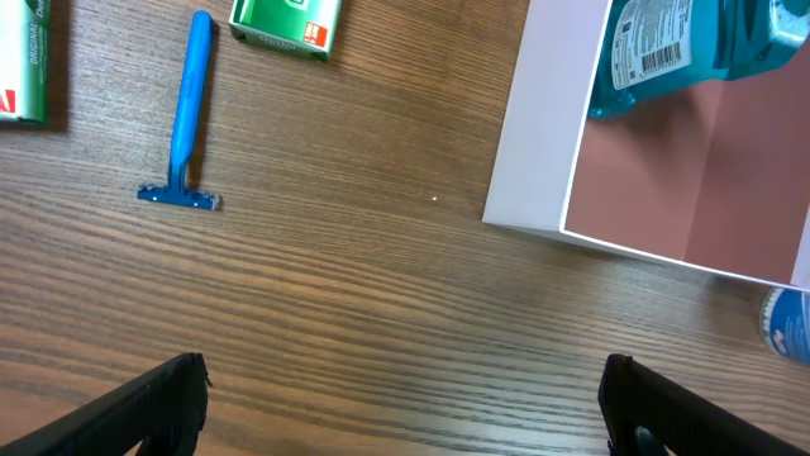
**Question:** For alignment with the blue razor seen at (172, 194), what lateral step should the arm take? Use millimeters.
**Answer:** left: 135

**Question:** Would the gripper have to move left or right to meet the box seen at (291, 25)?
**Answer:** left

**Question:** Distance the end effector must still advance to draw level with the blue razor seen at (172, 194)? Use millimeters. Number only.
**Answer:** 152

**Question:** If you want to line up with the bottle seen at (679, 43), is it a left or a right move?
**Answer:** right

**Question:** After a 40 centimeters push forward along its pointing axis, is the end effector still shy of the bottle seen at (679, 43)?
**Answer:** no

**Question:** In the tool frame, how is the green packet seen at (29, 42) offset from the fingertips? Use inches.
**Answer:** left: 7.5, up: 2.6, forward: 6.2

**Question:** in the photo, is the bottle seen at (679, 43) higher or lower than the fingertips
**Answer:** higher

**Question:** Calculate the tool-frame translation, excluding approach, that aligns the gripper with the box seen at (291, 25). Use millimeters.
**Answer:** left: 64, up: 73

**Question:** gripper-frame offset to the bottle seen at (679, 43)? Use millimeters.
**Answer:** right: 149, up: 65, forward: 173

